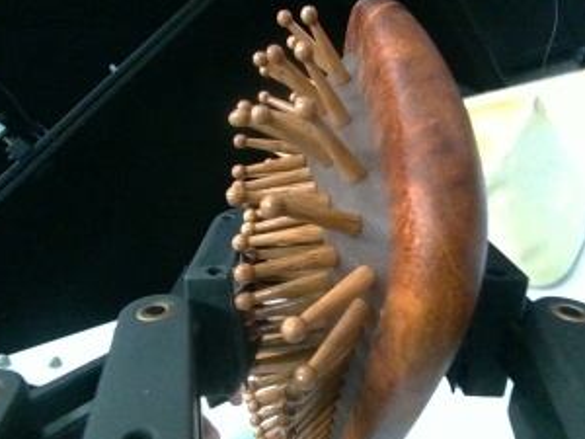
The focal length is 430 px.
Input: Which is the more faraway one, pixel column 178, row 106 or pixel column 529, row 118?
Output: Pixel column 178, row 106
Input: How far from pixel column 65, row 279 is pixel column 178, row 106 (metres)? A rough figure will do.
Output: 0.53 m
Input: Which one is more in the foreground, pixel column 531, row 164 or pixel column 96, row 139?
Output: Pixel column 531, row 164
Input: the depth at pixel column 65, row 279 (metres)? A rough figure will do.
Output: 1.06 m
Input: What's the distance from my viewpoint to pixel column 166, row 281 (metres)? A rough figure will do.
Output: 1.16 m
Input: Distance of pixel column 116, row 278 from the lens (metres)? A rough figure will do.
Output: 1.11 m
